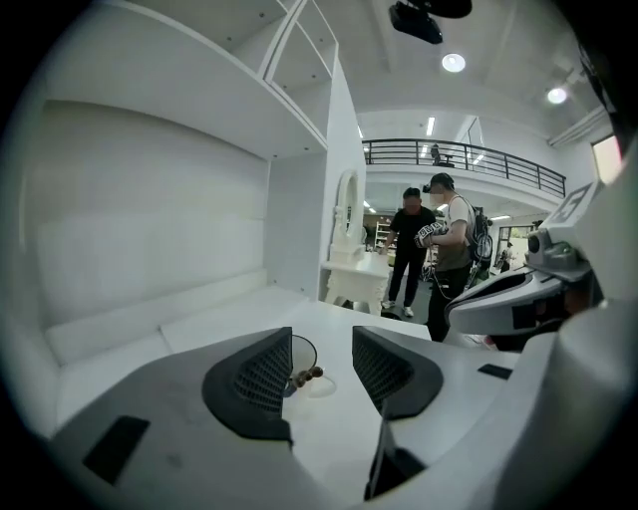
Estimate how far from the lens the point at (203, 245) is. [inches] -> 14.0 inches
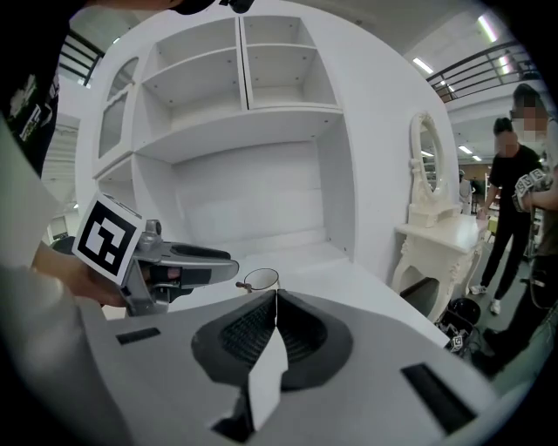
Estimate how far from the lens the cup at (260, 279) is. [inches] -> 11.8 inches
